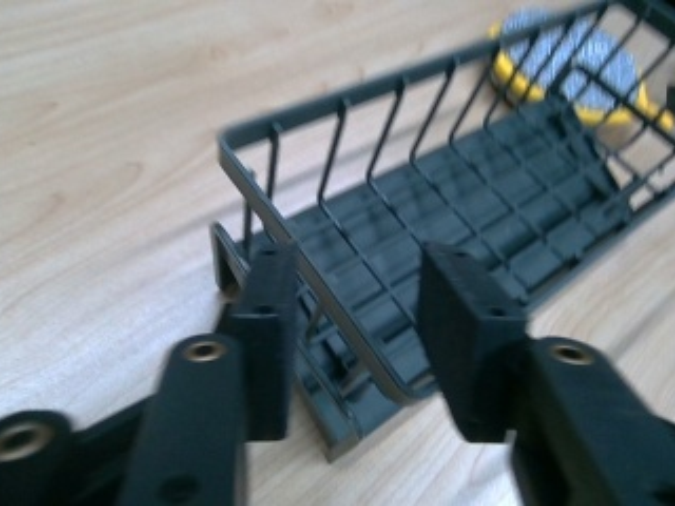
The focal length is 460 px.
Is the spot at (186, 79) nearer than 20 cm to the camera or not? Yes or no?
No.

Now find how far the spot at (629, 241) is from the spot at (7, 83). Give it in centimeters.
Estimated: 38.7 cm.

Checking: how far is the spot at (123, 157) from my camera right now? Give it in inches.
The spot at (123, 157) sits about 9.6 in away.

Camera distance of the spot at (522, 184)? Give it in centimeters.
Maybe 27.8 cm.

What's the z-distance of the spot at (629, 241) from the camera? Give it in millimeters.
298 mm or so.

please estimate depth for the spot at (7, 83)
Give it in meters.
It's roughly 0.251 m from the lens.

